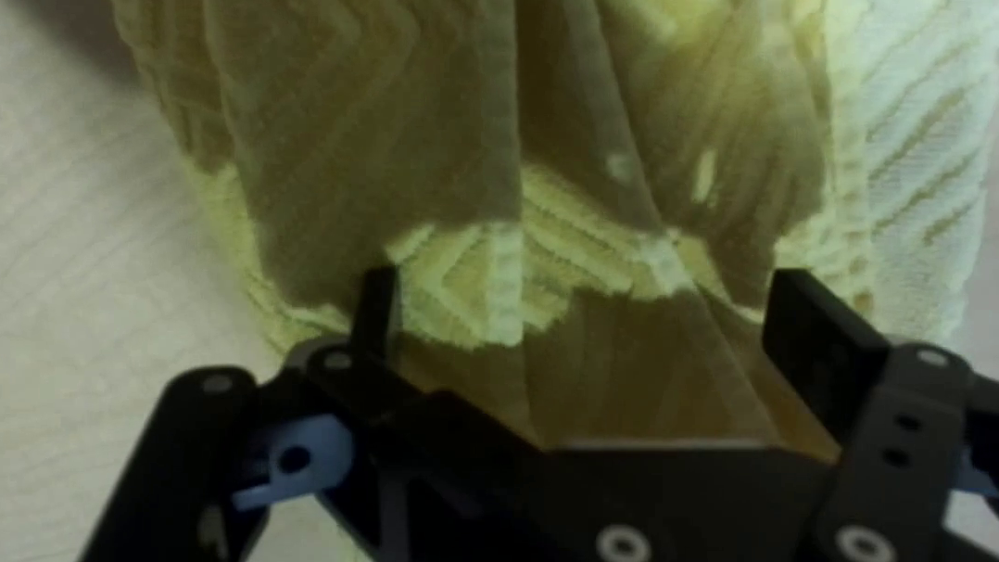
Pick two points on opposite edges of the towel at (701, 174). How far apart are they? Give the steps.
Actual size ≈ 19.4 cm
Opposite edges: (188, 174), (982, 174)
Size in pixels = 982 - 188 = 794 px
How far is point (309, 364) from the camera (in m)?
0.113
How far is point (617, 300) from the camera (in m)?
0.160
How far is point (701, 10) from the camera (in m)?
0.138
